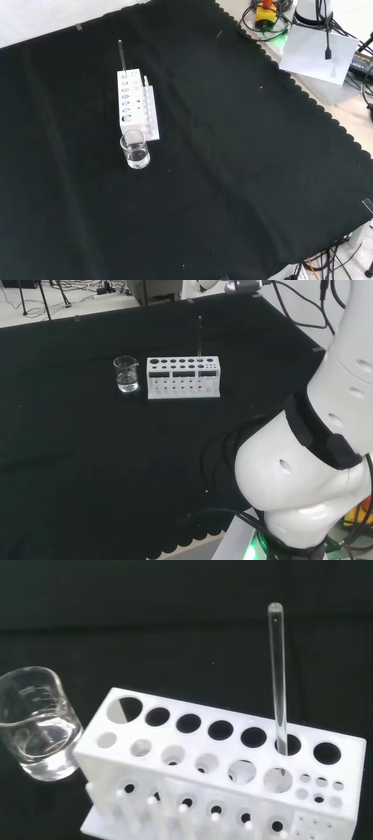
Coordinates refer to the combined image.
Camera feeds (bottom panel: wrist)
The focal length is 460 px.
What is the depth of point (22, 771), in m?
0.46
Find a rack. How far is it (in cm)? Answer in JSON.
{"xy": [227, 780], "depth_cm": 34.7}
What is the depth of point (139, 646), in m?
0.58
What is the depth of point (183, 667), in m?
0.55
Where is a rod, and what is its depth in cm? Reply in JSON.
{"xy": [278, 678], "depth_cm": 28.7}
